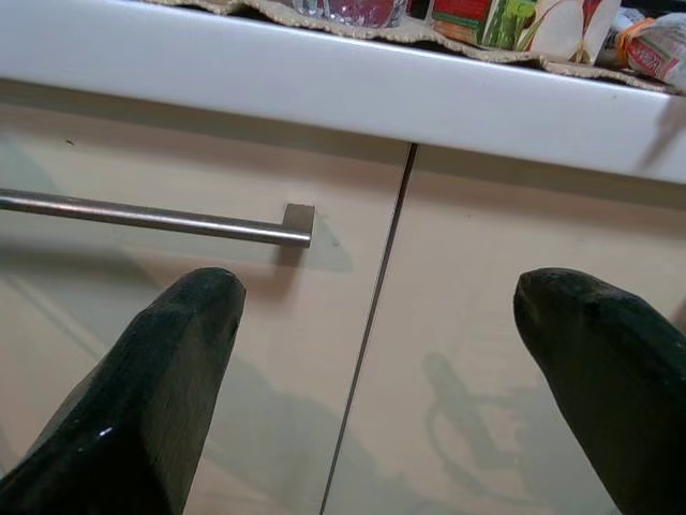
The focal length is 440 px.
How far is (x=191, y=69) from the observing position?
17.7 cm

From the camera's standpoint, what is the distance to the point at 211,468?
35.8cm

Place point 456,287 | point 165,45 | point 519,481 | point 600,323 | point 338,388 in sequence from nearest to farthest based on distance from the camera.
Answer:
point 600,323, point 165,45, point 456,287, point 338,388, point 519,481

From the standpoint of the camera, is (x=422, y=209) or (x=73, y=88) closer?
(x=73, y=88)

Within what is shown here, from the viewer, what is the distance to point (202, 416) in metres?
0.08

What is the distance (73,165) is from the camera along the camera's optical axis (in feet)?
0.69

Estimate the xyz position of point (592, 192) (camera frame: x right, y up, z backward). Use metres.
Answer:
(0.125, 0.029, -0.214)

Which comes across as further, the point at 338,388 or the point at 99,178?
the point at 338,388

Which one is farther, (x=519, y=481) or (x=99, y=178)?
(x=519, y=481)

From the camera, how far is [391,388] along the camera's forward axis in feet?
0.99

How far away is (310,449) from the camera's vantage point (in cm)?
34.2

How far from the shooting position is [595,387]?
2.98 inches

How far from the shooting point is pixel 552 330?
0.289ft

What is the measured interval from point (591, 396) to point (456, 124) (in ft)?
0.45

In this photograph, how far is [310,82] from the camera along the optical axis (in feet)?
0.59

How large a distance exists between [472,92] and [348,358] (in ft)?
0.58

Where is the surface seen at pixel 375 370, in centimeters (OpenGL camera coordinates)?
(2.3, -7.9, -29.1)

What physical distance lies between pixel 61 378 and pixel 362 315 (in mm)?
213

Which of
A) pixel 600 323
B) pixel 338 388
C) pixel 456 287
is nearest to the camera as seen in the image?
pixel 600 323

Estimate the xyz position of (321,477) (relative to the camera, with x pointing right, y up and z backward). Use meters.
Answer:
(-0.016, -0.190, -0.364)

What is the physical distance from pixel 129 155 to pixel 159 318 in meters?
0.16

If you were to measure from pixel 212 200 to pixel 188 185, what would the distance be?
14 millimetres

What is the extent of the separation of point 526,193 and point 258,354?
18.8 cm
